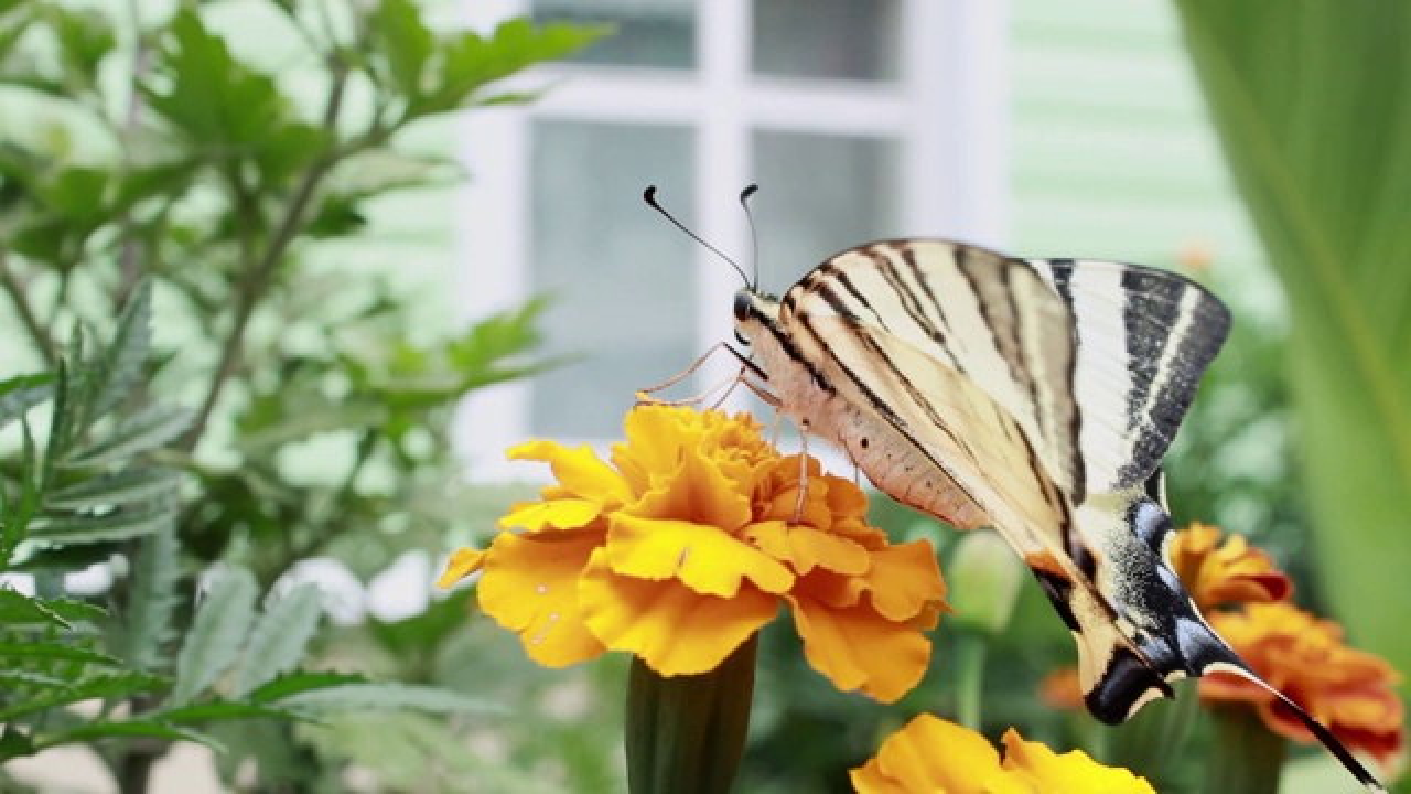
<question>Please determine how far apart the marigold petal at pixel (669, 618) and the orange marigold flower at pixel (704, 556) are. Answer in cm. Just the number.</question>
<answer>0.8</answer>
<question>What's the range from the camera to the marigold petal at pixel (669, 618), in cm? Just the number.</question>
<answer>25.2</answer>
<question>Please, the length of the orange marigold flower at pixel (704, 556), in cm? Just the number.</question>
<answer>5.3</answer>
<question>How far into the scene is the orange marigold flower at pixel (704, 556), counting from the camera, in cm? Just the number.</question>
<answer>25.1</answer>
